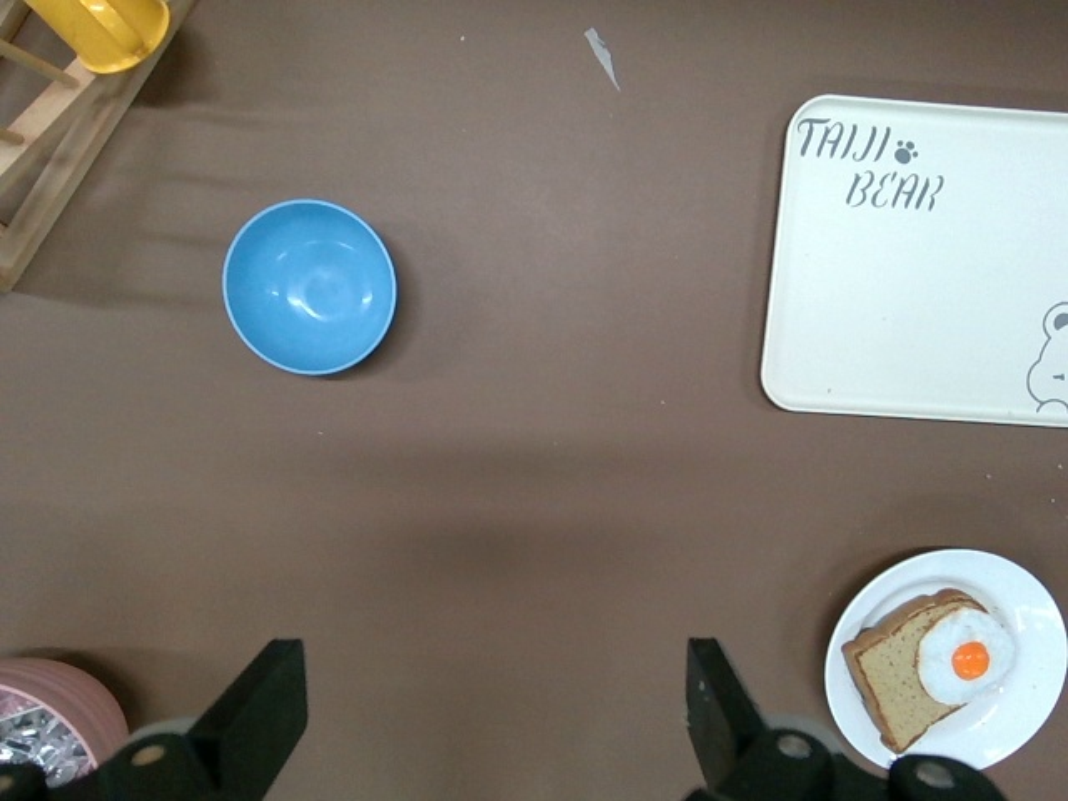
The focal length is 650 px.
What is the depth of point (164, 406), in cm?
56.6
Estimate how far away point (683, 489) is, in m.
0.586
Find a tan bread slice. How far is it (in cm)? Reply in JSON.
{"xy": [880, 658], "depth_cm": 57.4}
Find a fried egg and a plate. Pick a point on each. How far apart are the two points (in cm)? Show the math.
Fried egg: pixel (965, 654), depth ≈ 57.4 cm
Plate: pixel (1003, 718), depth ≈ 60.3 cm
Gap in the image plane ≈ 8.9 cm
Depth gap = 60.3 − 57.4 = 2.9 cm
Distance = √(gap in the image plane² + depth gap²) = √(8.9² + 2.9²) = 9.4 cm
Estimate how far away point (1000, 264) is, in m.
0.563
